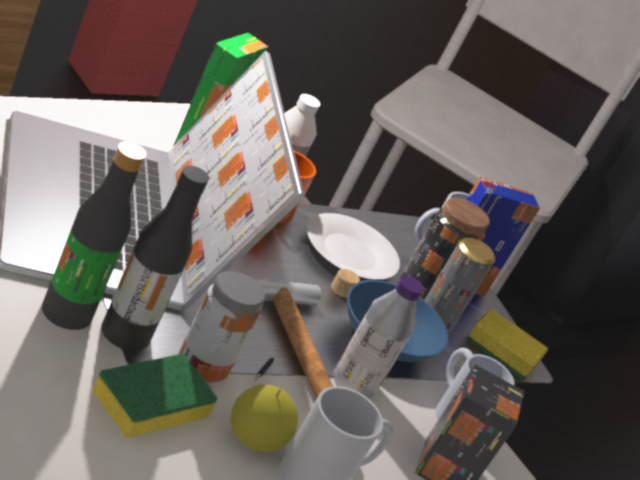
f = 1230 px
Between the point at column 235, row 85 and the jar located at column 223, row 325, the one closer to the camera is the jar located at column 223, row 325.
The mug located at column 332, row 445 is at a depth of 1.3 meters.
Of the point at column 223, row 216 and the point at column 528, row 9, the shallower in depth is the point at column 223, row 216.
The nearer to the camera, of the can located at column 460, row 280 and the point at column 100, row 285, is the point at column 100, row 285.
